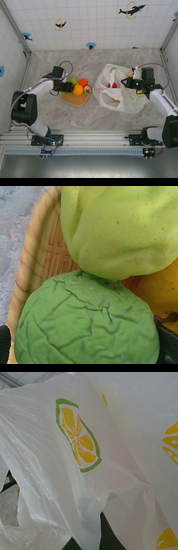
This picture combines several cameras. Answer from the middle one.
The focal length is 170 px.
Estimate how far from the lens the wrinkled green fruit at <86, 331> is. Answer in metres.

0.07 m.

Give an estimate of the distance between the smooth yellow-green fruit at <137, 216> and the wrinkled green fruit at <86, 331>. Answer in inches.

I get 2 in.

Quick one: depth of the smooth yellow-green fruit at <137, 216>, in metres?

Roughly 0.06 m from the viewpoint.

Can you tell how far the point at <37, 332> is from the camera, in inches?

Around 3 in.

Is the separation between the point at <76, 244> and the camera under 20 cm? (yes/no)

yes

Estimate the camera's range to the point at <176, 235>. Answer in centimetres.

It's roughly 6 cm from the lens.

